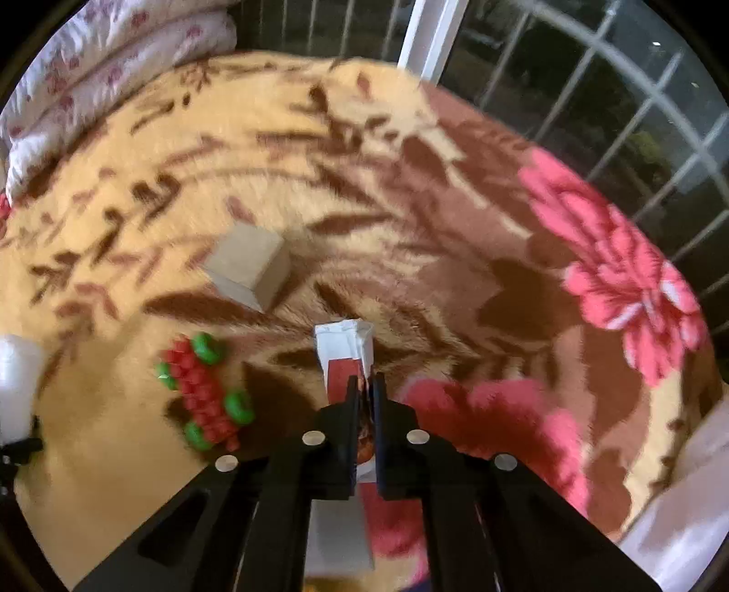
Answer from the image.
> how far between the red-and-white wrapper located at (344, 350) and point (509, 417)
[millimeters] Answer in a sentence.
Point (509, 417) lies at a distance from the red-and-white wrapper located at (344, 350) of about 117 mm.
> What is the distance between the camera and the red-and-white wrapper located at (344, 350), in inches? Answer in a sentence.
The z-distance from the camera to the red-and-white wrapper located at (344, 350) is 5.2 in.
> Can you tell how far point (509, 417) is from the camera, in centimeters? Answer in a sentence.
Measured from the camera, point (509, 417) is 15.7 cm away.
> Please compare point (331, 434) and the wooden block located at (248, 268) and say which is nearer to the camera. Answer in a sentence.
When point (331, 434) and the wooden block located at (248, 268) are compared by distance to the camera, the closer is point (331, 434).
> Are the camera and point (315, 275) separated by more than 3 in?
Yes
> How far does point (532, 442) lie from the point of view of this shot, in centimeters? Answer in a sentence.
The range from the camera to point (532, 442) is 15.2 cm.
